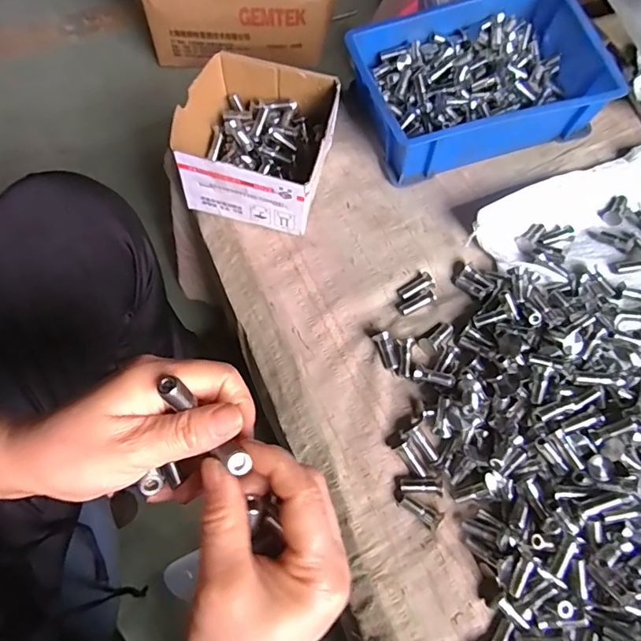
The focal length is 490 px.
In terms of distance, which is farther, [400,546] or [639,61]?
[639,61]

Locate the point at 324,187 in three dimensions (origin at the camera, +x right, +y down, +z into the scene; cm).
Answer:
(0.4, -14.9, 54.7)

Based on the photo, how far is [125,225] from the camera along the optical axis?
40.2 cm

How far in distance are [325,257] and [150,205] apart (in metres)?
0.488

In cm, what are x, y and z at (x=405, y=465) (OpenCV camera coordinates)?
(7.4, 12.5, 42.2)

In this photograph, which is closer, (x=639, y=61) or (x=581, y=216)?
(x=581, y=216)

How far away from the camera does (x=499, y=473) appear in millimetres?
396

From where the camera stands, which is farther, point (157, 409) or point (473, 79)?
point (473, 79)

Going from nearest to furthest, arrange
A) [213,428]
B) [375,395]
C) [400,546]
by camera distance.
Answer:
[213,428]
[400,546]
[375,395]

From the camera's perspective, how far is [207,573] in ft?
0.681

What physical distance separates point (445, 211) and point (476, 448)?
0.258 meters

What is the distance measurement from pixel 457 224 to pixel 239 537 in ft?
1.365

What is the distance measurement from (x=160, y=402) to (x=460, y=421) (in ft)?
0.878

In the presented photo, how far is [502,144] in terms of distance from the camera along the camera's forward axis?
0.550 m

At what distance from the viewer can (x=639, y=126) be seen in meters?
0.606

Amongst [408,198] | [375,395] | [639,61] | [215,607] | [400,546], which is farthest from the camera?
[639,61]

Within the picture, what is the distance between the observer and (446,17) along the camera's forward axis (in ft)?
1.816

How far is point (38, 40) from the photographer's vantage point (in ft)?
3.588

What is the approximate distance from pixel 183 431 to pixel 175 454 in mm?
12

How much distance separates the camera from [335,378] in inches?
17.76

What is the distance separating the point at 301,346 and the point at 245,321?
0.066 metres

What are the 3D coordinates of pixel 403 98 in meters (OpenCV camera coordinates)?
(0.095, -0.253, 0.557)

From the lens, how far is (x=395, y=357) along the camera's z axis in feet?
1.489
